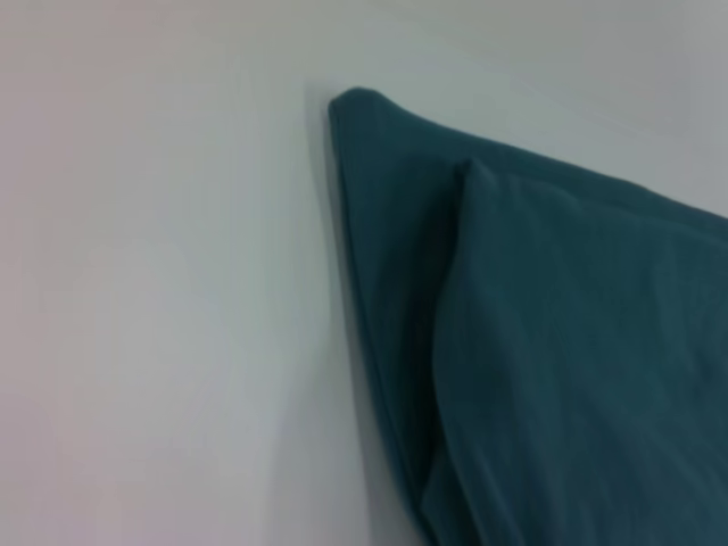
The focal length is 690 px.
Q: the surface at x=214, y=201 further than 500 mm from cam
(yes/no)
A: No.
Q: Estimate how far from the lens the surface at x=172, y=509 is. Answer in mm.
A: Roughly 183 mm.
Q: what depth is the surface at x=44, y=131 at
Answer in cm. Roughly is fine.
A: Roughly 22 cm.
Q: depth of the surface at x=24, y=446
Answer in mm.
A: Roughly 173 mm.
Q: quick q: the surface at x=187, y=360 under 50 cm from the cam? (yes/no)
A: Yes.
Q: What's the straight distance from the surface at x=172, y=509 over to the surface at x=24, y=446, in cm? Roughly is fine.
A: Roughly 4 cm.
